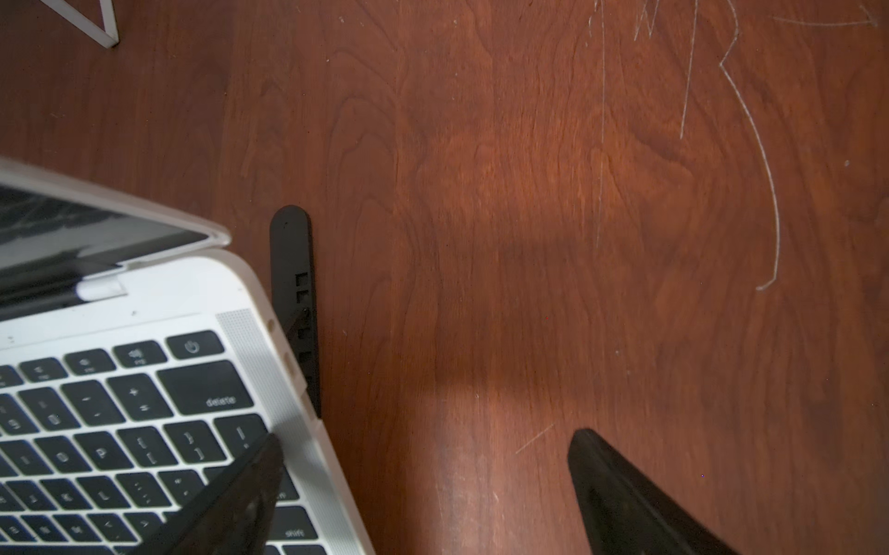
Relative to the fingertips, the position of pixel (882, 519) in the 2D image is lower.
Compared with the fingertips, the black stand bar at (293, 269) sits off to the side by 9cm left.
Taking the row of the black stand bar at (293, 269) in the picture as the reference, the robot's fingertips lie below it.
